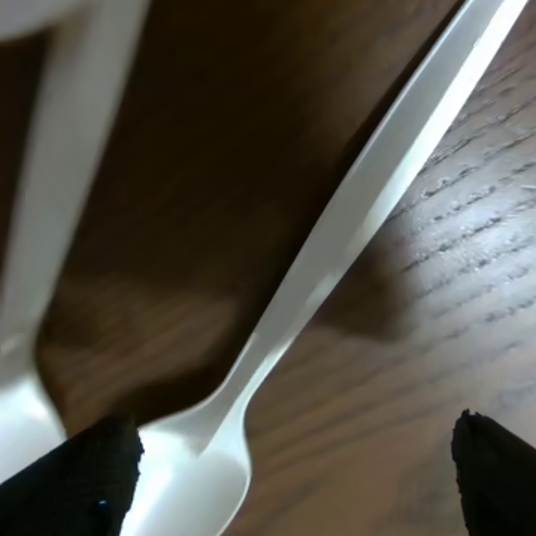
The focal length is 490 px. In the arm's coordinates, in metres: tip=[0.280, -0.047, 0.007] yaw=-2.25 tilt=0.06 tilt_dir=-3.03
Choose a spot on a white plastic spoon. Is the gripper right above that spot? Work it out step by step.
White plastic spoon: at (196, 463)
Where the gripper would land: (284, 372)
Error right in the picture ≈ -0.021 m
Error up in the picture ≈ -0.025 m
Picture right, in the arm's axes = (cos(yaw), sin(yaw)) = (cos(-2.25), sin(-2.25)) = (-0.628, -0.778)
Picture up, in the arm's axes = (-sin(yaw), cos(yaw)) = (0.778, -0.628)
Move = error right × picture right + error up × picture up = -0.021 × (-0.628, -0.778) + (-0.025) × (0.778, -0.628) = (-0.006, 0.032) m
New position = tip + move = (0.280, -0.047) + (-0.006, 0.032) = (0.274, -0.015) m
Length of the move = √((-0.006)² + 0.032²) = 0.033 m
Lined up (within 0.02 m)? 0.033 ≥ 0.02, so no
